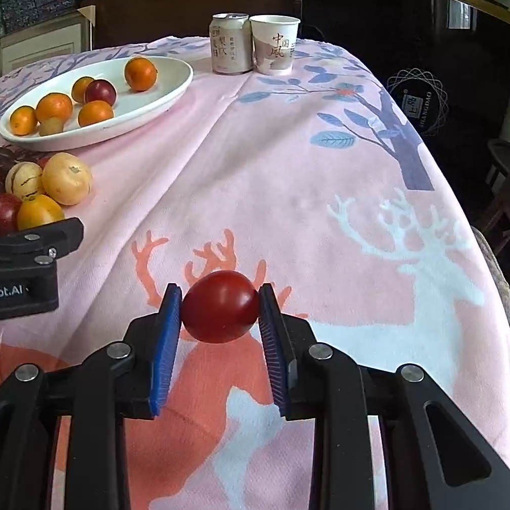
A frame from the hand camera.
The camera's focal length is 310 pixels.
> Grasp planning: width of the red tomato at (219, 308) (centimetres)?
3.0
> Which object has the greater depth, the paper cup or the fruit at (66, 177)?
paper cup
> Which is farther from the spot the photo was taken from, the red tomato at (219, 308) or the orange at (138, 72)?
orange
